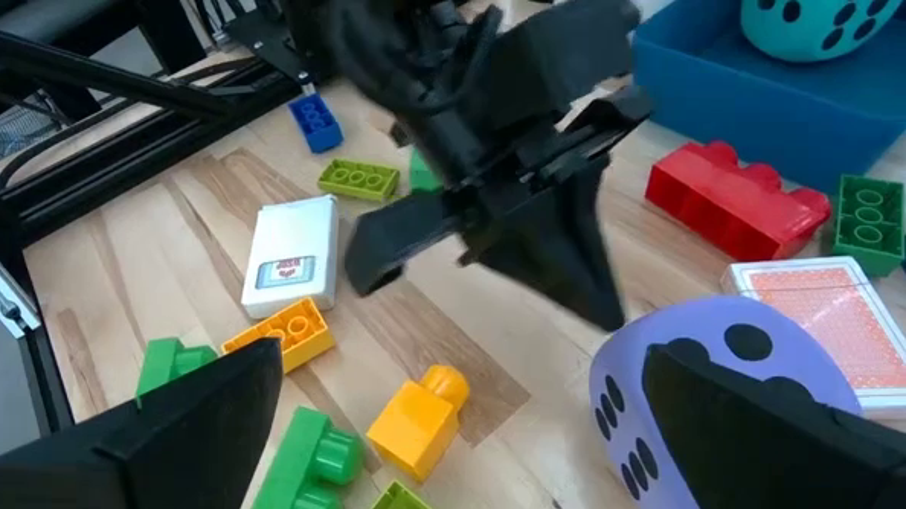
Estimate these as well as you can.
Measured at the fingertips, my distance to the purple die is 15.3 centimetres.
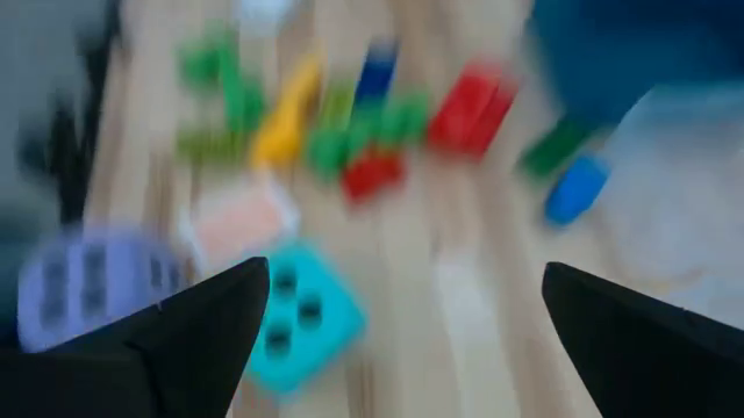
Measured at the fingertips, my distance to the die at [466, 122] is 29.5 centimetres.
